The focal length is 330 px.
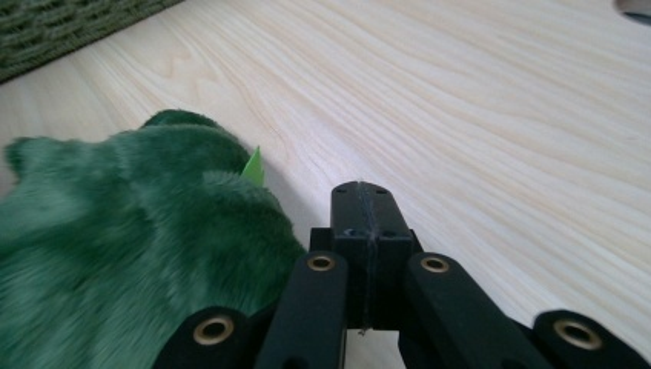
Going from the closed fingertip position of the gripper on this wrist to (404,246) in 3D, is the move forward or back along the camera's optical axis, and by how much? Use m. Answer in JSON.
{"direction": "back", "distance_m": 0.039}

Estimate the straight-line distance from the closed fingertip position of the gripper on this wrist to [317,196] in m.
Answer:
0.06

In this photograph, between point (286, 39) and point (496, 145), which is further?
point (286, 39)

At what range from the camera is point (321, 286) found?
60 mm

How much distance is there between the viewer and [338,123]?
0.658 ft

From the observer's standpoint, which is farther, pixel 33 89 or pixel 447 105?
pixel 33 89

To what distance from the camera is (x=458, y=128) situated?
7.49 inches

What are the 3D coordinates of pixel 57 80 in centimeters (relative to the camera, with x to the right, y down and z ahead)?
(-20.4, -7.9, 25.3)

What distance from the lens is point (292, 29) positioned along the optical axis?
258mm

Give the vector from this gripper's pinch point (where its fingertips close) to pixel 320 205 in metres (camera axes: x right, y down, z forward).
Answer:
(-0.011, 0.004, 0.059)

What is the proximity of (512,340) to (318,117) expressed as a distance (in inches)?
6.73

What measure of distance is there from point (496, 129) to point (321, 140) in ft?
0.33

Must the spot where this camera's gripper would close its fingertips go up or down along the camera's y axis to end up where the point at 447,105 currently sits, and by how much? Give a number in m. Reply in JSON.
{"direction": "up", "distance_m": 0.054}

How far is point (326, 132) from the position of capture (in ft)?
0.65

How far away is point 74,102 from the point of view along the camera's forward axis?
0.24 meters

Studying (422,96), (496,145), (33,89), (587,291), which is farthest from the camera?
(33,89)

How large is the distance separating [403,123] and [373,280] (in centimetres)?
13.8

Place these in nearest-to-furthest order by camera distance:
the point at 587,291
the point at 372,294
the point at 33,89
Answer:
1. the point at 372,294
2. the point at 587,291
3. the point at 33,89

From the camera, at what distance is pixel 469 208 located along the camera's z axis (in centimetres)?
16.3

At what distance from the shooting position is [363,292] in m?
0.08

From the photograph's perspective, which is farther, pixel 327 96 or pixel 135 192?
pixel 327 96

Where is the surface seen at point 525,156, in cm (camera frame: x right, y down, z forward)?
(10.7, -1.5, 17.6)

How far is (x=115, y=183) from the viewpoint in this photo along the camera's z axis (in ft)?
0.30

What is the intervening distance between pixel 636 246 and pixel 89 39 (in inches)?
14.95

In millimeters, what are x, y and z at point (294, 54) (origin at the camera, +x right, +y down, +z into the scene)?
(-22, -94, 241)

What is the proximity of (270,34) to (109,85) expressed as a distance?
12.5 centimetres

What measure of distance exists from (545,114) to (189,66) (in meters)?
0.24
